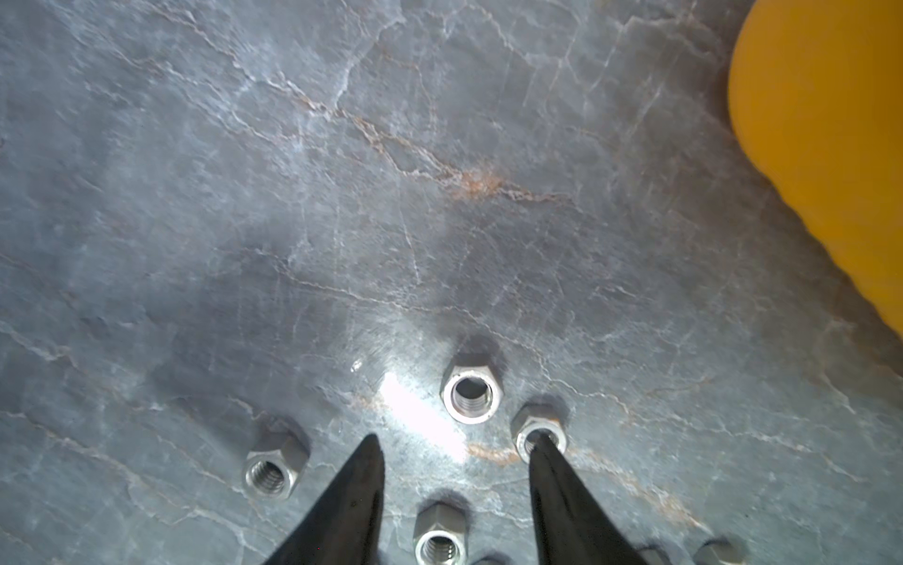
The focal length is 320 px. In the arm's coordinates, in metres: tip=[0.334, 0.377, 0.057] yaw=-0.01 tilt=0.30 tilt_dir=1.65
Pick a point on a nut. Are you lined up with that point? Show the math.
Nut: at (439, 534)
Going straight down, the gripper lands at: (457, 388)
Error right in the picture ≈ -0.007 m
Error up in the picture ≈ -0.069 m
Picture right, in the arm's axes = (cos(yaw), sin(yaw)) = (cos(-0.01), sin(-0.01)) = (1.000, -0.010)
Picture up, in the arm's axes = (-sin(yaw), cos(yaw)) = (0.010, 1.000)
Move = error right · picture right + error up · picture up = -0.007 · (1.000, -0.010) + (-0.069) · (0.010, 1.000) = (-0.008, -0.069) m
New position = tip + move = (0.334, 0.377) + (-0.008, -0.069) = (0.326, 0.308) m
Length of the move = √((-0.008)² + (-0.069)²) = 0.069 m
Lined up (within 0.02 m)? 0.069 ≥ 0.02, so no
